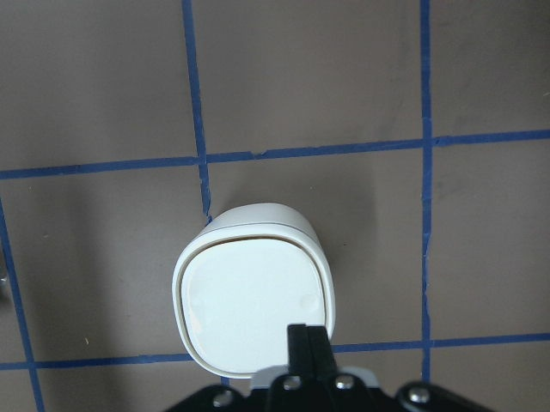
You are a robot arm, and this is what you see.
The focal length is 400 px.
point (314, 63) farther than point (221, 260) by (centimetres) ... 9.9
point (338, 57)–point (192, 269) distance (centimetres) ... 25.5
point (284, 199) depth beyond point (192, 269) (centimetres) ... 12.5
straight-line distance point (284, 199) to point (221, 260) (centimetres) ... 14.6
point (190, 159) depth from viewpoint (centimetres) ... 42.7
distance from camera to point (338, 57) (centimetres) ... 40.2
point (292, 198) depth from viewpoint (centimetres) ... 43.2
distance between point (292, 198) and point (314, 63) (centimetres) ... 14.1
